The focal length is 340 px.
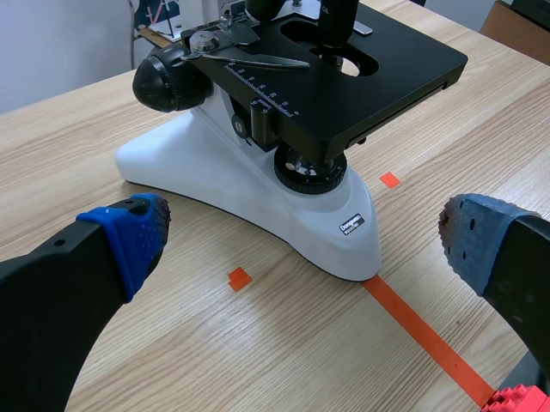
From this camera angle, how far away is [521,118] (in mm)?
493

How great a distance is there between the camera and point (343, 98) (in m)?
0.197

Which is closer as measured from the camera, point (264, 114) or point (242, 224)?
point (264, 114)

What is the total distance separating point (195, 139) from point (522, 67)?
0.584 meters

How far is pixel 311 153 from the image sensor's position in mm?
188

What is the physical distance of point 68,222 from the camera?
13.99 inches

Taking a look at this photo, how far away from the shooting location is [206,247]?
34.3 cm

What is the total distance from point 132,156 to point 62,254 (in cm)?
32.1

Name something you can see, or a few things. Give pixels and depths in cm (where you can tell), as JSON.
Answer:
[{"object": "small red toy block", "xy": [516, 402]}, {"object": "microscope", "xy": [259, 184], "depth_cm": 31.5}]

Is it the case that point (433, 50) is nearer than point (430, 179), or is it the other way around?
point (433, 50)

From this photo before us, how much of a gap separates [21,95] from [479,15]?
1911 mm

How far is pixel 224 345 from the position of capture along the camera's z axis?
287 mm

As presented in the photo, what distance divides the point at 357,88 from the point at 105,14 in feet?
4.732

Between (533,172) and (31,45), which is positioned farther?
(31,45)

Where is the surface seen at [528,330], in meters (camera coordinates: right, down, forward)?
(0.061, 0.029, 0.082)

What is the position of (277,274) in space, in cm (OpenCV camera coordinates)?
(-0.1, 6.0, 32.9)

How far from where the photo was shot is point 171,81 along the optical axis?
0.269m

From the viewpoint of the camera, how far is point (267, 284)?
1.055 ft
